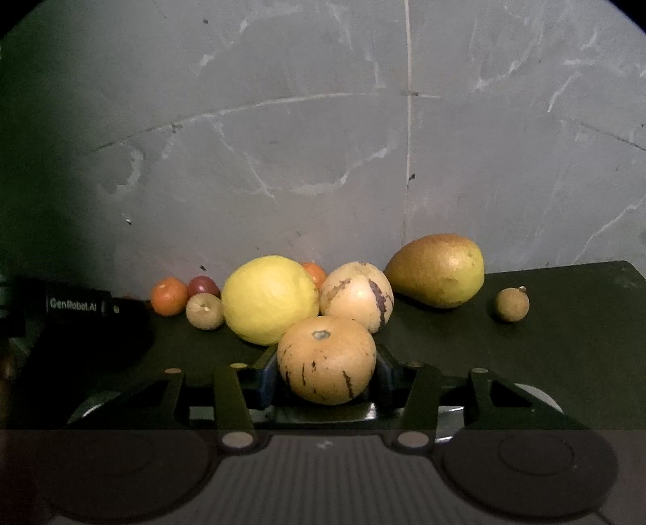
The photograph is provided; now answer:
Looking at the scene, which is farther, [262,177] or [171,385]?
[262,177]

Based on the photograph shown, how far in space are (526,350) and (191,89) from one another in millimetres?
266

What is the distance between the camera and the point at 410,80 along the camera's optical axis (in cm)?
13.7

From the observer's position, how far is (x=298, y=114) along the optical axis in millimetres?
150

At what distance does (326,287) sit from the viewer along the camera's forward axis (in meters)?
0.179

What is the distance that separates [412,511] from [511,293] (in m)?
0.183

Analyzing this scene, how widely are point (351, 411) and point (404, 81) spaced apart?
0.576ft

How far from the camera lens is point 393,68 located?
0.435 feet

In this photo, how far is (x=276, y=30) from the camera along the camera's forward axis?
0.380 ft

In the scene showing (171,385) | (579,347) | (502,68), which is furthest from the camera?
(579,347)

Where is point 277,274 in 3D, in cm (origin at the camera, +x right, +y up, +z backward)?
(-2.8, 0.3, -16.3)

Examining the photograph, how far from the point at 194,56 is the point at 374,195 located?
0.468 ft

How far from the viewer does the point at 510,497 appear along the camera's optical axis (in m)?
0.032

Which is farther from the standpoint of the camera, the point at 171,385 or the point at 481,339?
the point at 481,339

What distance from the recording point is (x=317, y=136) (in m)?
0.159

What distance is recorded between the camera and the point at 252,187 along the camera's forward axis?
0.583ft

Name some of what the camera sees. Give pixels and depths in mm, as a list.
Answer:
- dark red fruit [203, 286]: 212 mm
- small tan fruit [204, 310]: 191 mm
- grey cracked wall [323, 141]: 161 mm
- tan speckled melon-like fruit [326, 360]: 115 mm

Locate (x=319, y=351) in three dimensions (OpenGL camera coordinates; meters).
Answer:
(-0.003, -0.028, -0.117)
